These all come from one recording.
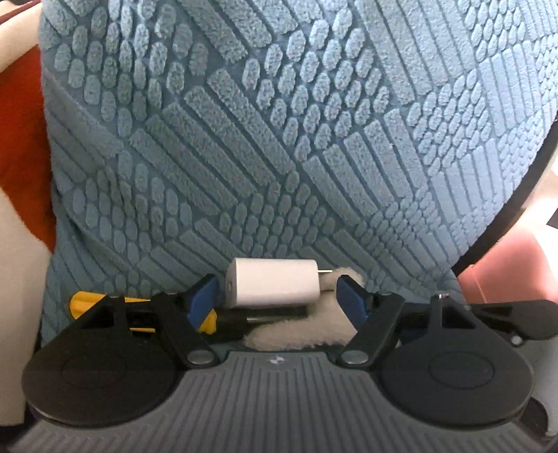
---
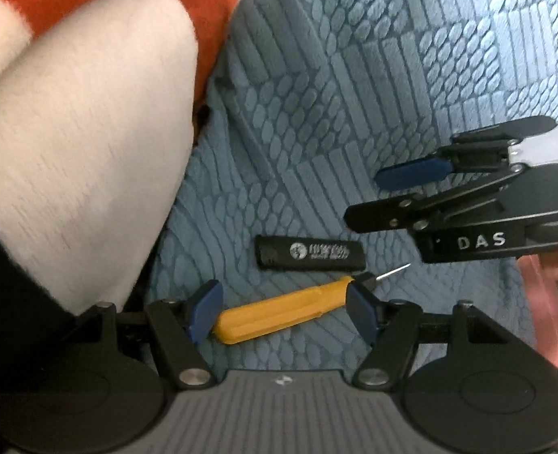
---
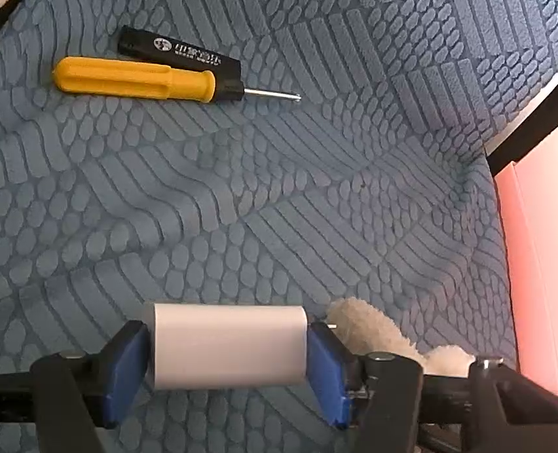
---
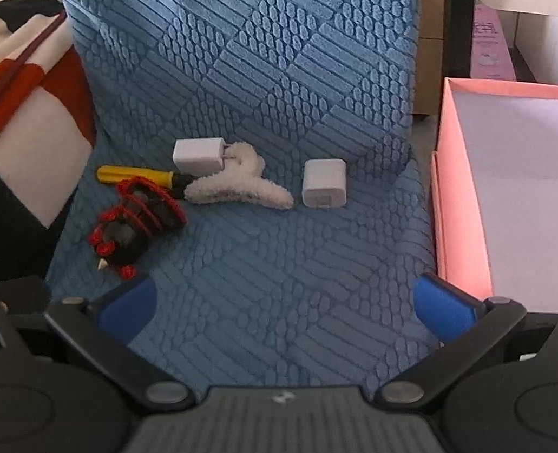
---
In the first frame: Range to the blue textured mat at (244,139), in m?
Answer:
0.112
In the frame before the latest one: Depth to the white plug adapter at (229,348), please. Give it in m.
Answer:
0.139
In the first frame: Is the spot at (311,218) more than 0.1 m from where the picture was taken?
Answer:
Yes
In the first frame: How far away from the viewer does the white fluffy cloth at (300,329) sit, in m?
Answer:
0.147
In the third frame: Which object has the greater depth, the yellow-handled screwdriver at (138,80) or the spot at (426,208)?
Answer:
spot at (426,208)
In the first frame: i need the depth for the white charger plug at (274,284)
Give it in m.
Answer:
0.139
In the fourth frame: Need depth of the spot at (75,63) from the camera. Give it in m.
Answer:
0.401
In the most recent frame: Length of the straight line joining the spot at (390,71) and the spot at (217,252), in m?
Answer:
0.232
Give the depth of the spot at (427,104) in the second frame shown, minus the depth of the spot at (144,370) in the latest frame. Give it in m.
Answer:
0.107
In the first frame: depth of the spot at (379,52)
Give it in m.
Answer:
0.091
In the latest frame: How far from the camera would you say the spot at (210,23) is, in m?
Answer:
0.335
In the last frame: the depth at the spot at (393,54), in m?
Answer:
0.321
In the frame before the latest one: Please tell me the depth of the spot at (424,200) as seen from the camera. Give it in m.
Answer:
0.348
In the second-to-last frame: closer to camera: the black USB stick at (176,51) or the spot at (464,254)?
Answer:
black USB stick at (176,51)
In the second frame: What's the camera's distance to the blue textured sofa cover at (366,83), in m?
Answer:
0.161
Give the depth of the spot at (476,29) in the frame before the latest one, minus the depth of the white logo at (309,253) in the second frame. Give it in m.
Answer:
0.111
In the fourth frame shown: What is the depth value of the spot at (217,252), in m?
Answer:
0.376
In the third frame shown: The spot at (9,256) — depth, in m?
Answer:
0.180
